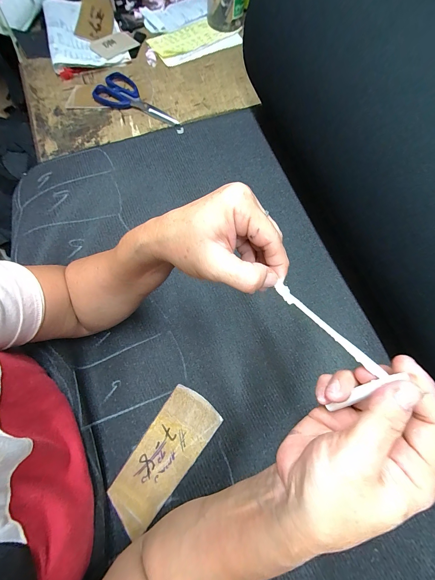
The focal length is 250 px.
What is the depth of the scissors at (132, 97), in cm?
51.7
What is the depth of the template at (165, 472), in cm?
31.8
